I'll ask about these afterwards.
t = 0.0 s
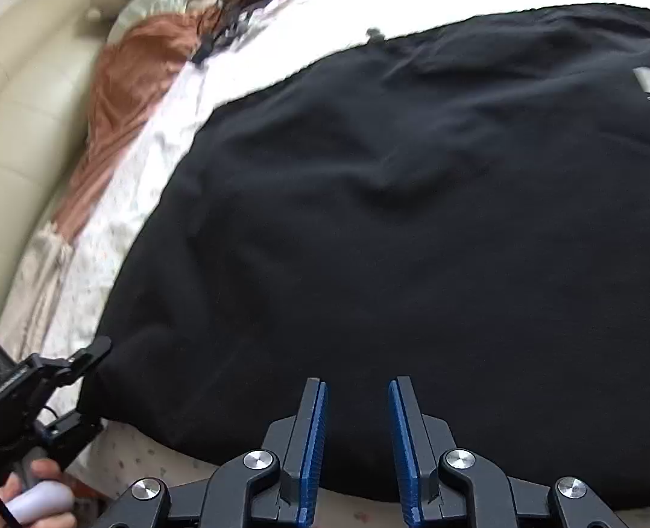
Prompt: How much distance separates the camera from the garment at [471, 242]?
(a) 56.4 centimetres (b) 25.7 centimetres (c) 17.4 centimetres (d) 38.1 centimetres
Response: c

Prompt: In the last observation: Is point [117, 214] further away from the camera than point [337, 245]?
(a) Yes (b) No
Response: a

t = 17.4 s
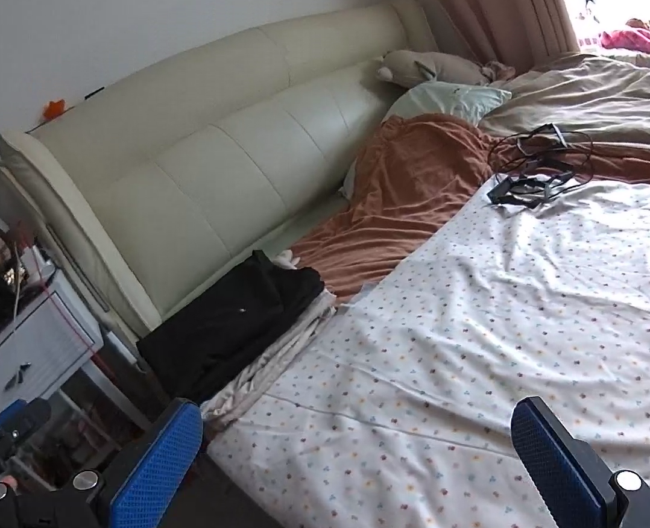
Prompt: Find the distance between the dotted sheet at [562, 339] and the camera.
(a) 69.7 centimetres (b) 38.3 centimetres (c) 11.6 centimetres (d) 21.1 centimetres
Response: b

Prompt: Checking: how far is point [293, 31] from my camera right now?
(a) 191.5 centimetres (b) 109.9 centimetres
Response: b

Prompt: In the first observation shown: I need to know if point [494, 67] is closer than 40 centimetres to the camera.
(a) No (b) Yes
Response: b

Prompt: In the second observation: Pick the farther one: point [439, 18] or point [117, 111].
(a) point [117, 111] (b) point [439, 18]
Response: b

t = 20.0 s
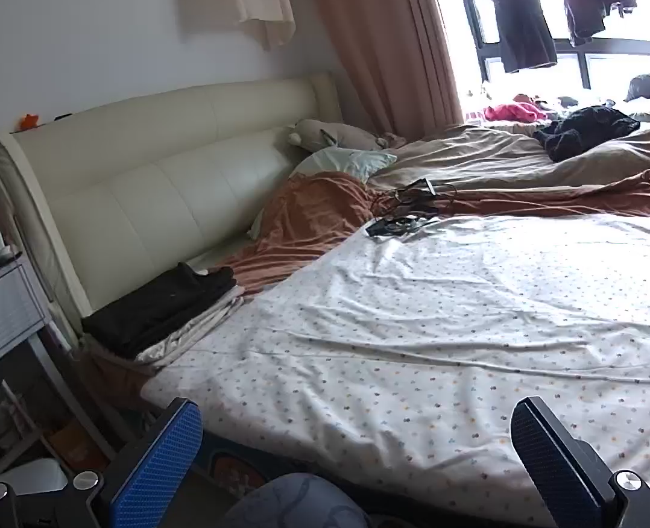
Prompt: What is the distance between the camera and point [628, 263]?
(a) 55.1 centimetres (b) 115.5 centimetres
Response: a

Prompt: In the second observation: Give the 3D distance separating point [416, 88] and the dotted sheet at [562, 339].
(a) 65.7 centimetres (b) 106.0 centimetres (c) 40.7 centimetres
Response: b

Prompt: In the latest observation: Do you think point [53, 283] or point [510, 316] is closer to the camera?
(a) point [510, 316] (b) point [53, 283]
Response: a

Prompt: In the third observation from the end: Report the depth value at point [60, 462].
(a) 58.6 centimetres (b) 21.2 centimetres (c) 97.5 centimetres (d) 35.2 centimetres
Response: b

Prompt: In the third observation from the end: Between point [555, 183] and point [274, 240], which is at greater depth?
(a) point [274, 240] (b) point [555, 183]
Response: a

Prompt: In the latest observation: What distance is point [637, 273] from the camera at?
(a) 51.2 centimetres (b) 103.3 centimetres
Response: a

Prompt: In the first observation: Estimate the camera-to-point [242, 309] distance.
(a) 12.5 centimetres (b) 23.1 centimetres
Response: b

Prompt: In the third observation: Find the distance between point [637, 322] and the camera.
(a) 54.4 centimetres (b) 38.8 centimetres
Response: b

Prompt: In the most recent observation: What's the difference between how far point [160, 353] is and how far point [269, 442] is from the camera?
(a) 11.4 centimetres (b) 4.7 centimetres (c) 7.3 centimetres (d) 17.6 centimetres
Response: d

